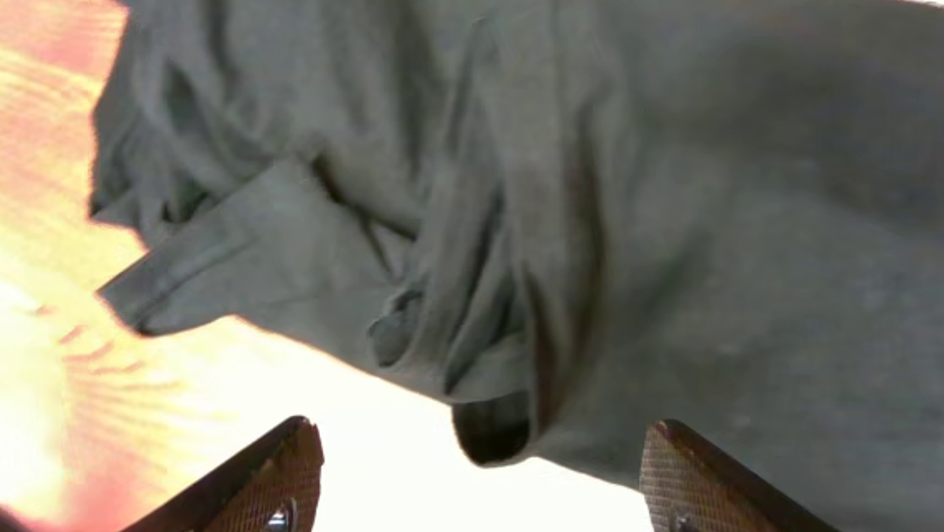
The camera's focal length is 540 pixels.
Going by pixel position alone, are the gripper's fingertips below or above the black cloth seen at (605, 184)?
below
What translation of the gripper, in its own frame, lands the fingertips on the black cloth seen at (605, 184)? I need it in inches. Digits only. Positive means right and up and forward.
+1.5, +0.8, +3.6
